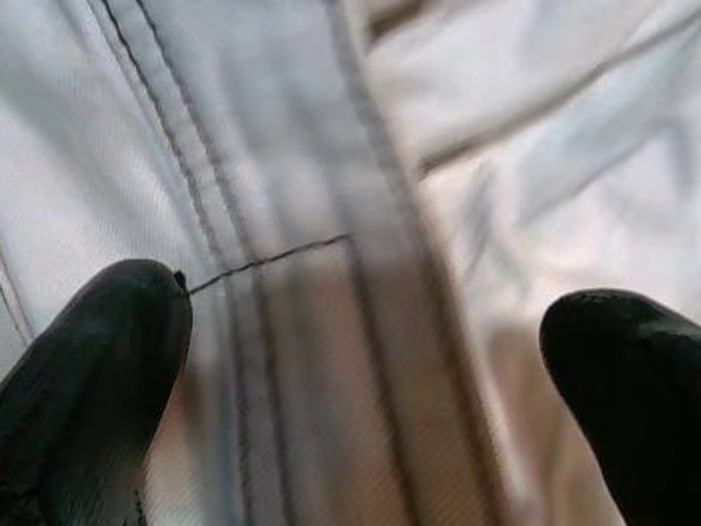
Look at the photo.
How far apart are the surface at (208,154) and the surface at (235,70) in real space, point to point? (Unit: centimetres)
The surface at (208,154) and the surface at (235,70) sit about 1.4 centimetres from each other.
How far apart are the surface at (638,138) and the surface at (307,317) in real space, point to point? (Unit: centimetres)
The surface at (638,138) and the surface at (307,317) sit about 9.8 centimetres from each other.
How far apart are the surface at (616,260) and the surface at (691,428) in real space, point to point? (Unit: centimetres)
The surface at (616,260) and the surface at (691,428) sit about 7.8 centimetres from each other.
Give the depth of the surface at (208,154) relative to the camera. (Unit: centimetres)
The range from the camera to the surface at (208,154) is 9.9 centimetres.
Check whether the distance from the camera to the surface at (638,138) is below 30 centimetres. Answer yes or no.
yes
